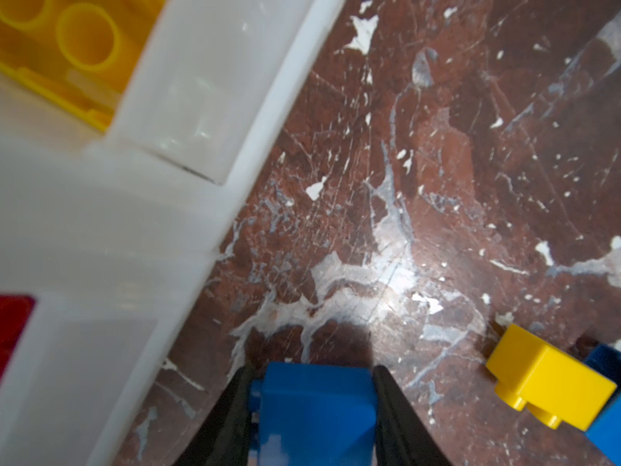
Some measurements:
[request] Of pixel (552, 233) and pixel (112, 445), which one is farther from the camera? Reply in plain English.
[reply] Between pixel (112, 445) and pixel (552, 233), the one lying at greater depth is pixel (552, 233).
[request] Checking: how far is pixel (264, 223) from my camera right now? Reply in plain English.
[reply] The distance from the camera to pixel (264, 223) is 0.092 m.
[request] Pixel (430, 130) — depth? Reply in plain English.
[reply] The distance from the camera to pixel (430, 130) is 0.090 m.
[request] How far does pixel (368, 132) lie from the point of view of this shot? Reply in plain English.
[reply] The estimated depth of pixel (368, 132) from the camera is 0.090 m.
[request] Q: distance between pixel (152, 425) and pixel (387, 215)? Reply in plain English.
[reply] Pixel (387, 215) lies at a distance from pixel (152, 425) of about 0.115 m.
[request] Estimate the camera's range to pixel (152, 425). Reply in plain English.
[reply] Along the camera's viewing axis, pixel (152, 425) is 0.101 m out.
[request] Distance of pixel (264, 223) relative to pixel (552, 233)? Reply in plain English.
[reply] distance from pixel (552, 233) to pixel (264, 223) is roughly 0.108 m
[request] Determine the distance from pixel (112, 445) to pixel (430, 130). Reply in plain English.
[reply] The distance separating pixel (112, 445) and pixel (430, 130) is roughly 0.126 m.
